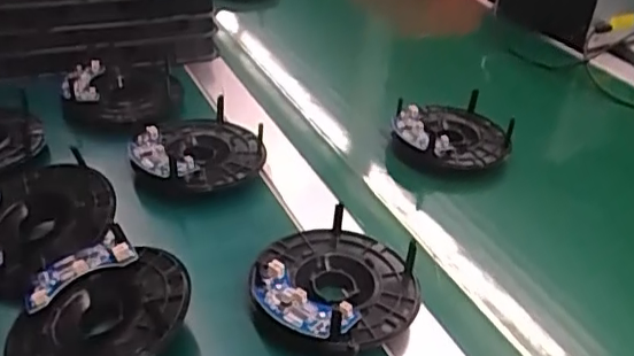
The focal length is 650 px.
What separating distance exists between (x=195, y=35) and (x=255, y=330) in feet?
1.27

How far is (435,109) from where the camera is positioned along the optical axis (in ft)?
2.01

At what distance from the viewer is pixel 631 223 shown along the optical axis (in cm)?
96.6

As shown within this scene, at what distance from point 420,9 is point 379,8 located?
92 millimetres

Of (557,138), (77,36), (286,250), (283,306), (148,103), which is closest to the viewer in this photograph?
(283,306)

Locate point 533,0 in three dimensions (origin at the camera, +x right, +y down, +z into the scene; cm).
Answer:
(28.3, -23.2, 84.8)

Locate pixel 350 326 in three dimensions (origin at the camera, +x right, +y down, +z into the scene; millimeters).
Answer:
(19, 83, 361)

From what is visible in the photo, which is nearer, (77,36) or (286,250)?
(286,250)

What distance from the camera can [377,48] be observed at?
4.371 ft

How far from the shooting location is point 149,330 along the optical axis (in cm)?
33.9

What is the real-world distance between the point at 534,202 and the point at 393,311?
63.8 centimetres

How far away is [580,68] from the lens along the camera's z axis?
79.2cm

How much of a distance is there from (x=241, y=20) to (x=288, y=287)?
62.1 centimetres

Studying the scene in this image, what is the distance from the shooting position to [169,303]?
1.146ft

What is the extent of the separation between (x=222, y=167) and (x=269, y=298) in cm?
15.1

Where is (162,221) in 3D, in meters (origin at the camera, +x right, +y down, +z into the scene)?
(-0.108, 0.030, 0.454)

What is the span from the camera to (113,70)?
0.63 metres

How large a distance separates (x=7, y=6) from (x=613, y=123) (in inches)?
28.97

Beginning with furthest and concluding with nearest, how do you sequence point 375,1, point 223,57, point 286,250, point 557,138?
point 375,1, point 557,138, point 223,57, point 286,250

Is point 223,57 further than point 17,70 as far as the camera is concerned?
Yes

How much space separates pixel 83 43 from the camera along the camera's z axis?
64.4 centimetres

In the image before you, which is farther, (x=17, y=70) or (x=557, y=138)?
(x=557, y=138)

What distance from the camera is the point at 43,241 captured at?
412 millimetres
